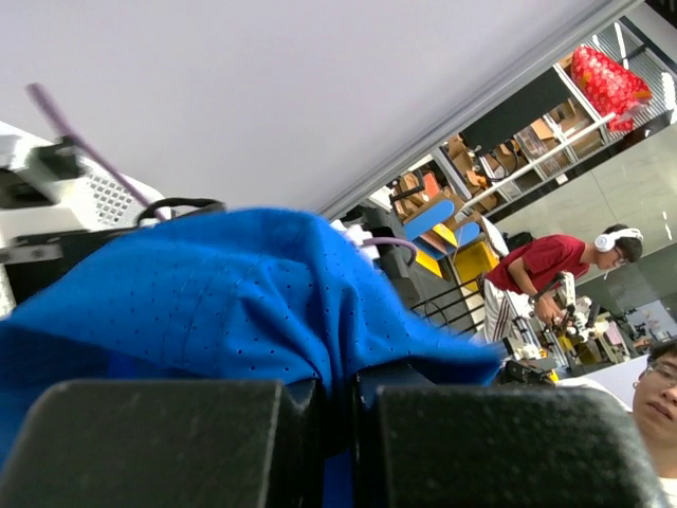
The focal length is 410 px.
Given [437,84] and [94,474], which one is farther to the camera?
[437,84]

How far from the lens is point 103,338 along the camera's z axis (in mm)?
93

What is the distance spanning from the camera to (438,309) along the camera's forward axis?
3316 mm

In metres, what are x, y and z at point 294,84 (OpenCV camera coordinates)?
(-0.074, -0.269, 0.641)

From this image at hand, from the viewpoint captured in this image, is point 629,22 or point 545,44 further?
point 629,22

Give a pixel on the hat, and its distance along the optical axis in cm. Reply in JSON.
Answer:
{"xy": [233, 296], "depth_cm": 8.8}

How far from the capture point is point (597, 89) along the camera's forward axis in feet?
13.181

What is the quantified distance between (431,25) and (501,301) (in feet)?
6.473

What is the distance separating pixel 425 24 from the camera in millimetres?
615

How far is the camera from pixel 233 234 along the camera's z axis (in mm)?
112

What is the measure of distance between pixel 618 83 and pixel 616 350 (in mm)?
2551

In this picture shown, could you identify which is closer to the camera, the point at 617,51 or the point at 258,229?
the point at 258,229

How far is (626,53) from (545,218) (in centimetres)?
171.0

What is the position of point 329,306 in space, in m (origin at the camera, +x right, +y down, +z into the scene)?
(-0.003, 0.011, 0.090)

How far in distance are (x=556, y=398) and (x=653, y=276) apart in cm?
487.4

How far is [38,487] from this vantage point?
3.0 cm

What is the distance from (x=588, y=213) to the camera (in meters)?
4.191

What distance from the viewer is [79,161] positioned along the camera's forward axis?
264 millimetres
